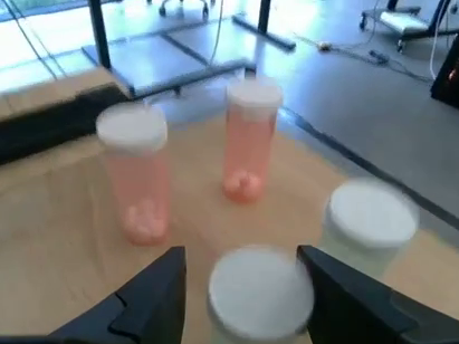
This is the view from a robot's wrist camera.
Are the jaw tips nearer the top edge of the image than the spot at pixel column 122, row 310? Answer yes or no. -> Yes.
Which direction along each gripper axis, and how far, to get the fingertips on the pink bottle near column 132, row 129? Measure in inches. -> 1.6 in to the left, then 1.3 in up, then 1.7 in forward.
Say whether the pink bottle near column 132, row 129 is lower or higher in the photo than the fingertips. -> Higher.
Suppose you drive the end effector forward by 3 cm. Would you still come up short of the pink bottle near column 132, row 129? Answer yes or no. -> Yes.
